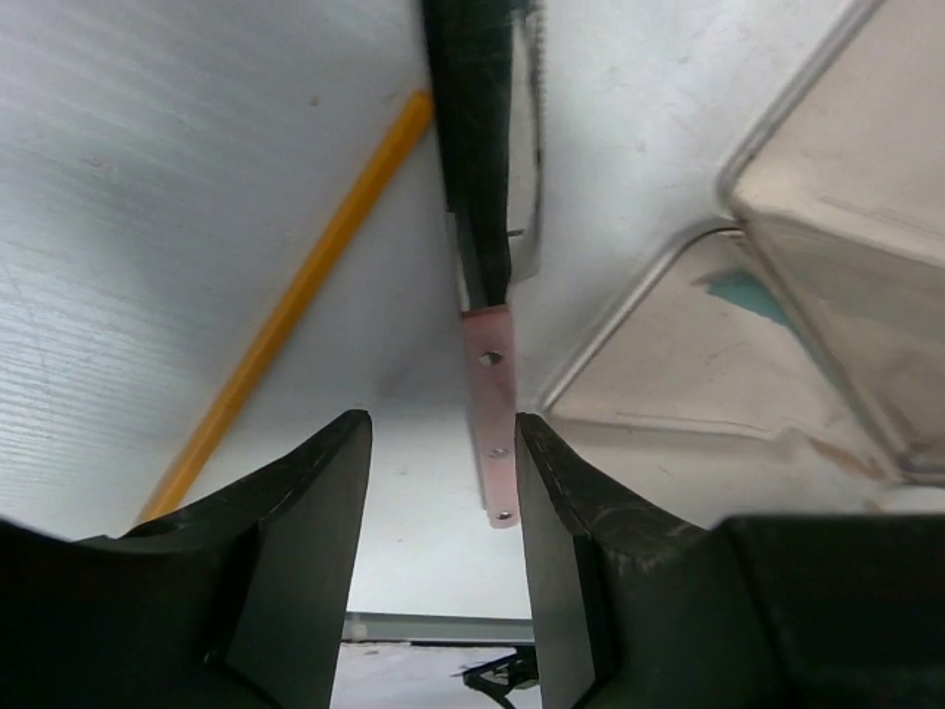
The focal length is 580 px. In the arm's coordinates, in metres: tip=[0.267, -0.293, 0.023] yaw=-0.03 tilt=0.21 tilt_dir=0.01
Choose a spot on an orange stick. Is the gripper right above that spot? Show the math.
Orange stick: pixel (415, 117)
Where the gripper would land: (434, 395)
Offset right in the image ≈ 0.001 m
Offset up in the image ≈ 0.078 m
Image right, in the arm's axes = (cos(yaw), sin(yaw)) = (cos(-0.03), sin(-0.03)) = (1.000, -0.030)
Image up, in the arm's axes = (-sin(yaw), cos(yaw)) = (0.030, 1.000)
Move = offset right × image right + offset up × image up = 0.001 × (1.000, -0.030) + 0.078 × (0.030, 1.000) = (0.003, 0.078) m
Target = tip + move = (0.267, -0.293) + (0.003, 0.078) = (0.270, -0.215) m
Length of the move = √(0.003² + 0.078²) = 0.078 m
Lined up (within 0.02 m)? 0.078 ≥ 0.02, so no
